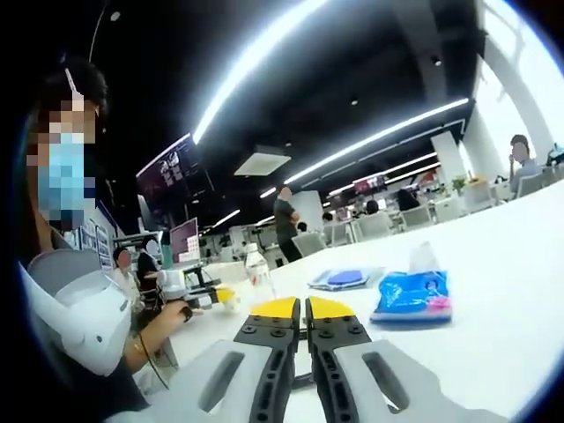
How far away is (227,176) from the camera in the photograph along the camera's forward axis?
14.499 feet

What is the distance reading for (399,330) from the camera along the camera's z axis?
0.201 m

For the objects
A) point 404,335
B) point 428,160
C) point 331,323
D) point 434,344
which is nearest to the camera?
point 331,323

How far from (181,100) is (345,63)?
2359 millimetres

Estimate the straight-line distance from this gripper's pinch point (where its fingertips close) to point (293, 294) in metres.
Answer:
0.447

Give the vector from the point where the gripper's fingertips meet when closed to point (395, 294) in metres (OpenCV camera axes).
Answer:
(0.133, 0.067, 0.111)

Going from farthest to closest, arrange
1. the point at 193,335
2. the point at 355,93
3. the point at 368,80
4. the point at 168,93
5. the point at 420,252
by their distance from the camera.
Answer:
the point at 355,93 → the point at 368,80 → the point at 168,93 → the point at 193,335 → the point at 420,252

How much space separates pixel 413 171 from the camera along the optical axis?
192.41 inches

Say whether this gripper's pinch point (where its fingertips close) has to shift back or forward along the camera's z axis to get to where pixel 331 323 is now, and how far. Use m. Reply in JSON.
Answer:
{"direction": "back", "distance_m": 0.050}

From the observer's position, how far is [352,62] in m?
2.013

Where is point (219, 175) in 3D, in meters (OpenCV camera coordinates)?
(-1.984, -0.941, 4.240)

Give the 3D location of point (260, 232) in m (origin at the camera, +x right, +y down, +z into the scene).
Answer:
(-1.167, 0.532, 5.364)

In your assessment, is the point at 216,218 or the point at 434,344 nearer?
the point at 434,344

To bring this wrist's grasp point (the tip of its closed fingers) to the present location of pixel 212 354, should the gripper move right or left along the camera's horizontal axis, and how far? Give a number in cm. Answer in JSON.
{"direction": "left", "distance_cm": 4.4}

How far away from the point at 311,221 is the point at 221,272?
3428 mm

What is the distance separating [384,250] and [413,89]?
12.499ft

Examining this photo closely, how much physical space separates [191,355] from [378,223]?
291.9 cm

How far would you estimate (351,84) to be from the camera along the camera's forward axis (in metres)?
2.501

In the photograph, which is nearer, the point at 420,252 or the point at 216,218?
the point at 420,252

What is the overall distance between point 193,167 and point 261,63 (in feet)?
6.263

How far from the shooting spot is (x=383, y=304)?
239 millimetres

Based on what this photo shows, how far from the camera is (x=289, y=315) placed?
87 millimetres

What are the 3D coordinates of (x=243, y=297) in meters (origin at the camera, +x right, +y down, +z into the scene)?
(-0.208, 0.307, 0.616)

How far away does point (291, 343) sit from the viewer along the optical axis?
65 mm

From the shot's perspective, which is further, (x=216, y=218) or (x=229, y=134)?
(x=216, y=218)

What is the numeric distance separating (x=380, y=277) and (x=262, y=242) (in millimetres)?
5072

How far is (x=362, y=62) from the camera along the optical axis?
201.8 cm
